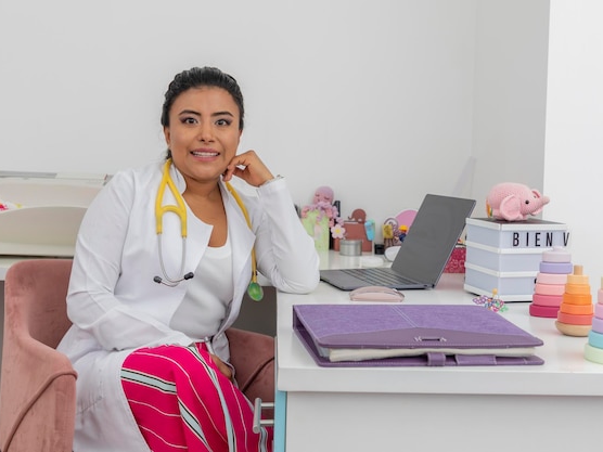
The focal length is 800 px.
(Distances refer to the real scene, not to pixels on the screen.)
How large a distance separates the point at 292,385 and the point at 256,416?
174 mm

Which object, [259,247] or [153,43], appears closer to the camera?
[259,247]

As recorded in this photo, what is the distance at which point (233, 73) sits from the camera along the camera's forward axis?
2.62 metres

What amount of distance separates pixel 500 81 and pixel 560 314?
1169 millimetres

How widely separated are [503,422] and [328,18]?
1.79m

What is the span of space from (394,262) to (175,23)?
1.09 metres

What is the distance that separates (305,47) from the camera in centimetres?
262

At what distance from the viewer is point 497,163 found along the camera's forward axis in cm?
238

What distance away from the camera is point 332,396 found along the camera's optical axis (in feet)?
3.58

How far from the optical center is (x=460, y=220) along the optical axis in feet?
6.10

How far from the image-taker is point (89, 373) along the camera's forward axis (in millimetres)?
1638

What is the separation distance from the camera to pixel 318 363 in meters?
1.10

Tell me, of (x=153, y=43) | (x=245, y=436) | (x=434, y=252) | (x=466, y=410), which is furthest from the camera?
(x=153, y=43)

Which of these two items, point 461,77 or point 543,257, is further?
point 461,77

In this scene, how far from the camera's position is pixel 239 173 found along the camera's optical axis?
1894 millimetres

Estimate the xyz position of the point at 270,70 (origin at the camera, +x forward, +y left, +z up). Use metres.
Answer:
(2.62, 0.10, 0.51)

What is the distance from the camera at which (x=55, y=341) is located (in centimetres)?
191

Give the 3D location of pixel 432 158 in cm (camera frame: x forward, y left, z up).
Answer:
(266, -43, 22)

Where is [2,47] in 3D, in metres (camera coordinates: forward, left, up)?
(2.55, 0.95, 0.57)

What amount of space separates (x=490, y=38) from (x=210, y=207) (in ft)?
3.63

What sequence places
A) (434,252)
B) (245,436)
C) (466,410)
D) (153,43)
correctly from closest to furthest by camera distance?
(466,410) < (245,436) < (434,252) < (153,43)

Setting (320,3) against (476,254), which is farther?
(320,3)

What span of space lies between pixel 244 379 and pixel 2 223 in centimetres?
76
